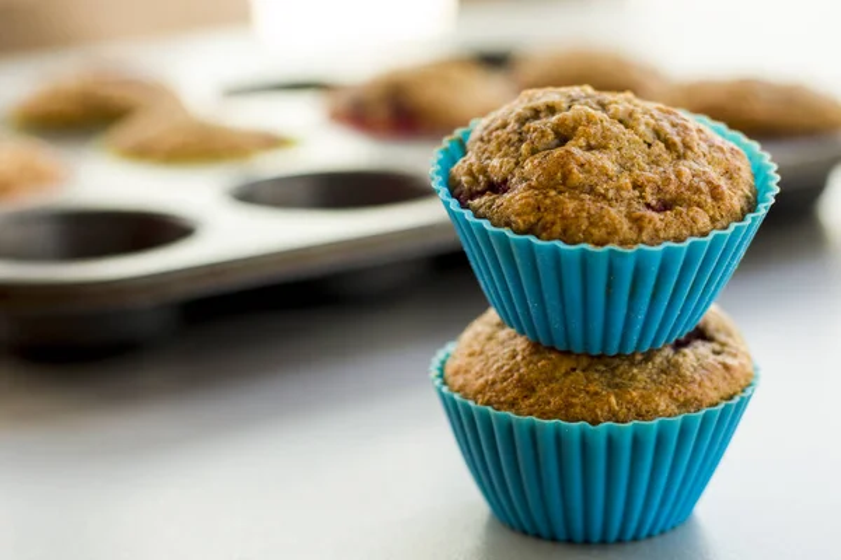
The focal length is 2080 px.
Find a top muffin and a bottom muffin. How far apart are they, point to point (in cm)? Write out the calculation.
Top muffin: at (602, 171), depth: about 42.3 cm
Bottom muffin: at (595, 427), depth: about 42.6 cm
Difference across the image: about 5.2 cm
Depth difference = 42.6 - 42.3 = 0.3 cm
Straight-line distance = sqrt(difference across the image^2 + depth difference^2) = sqrt(5.2^2 + 0.3^2) = 5.2 cm
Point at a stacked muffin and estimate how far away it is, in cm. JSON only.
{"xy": [600, 310], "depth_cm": 42.6}
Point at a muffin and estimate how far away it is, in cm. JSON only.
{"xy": [602, 216], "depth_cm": 41.7}
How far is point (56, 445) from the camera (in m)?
0.51
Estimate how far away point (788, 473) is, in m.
0.48
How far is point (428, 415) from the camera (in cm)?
52.0
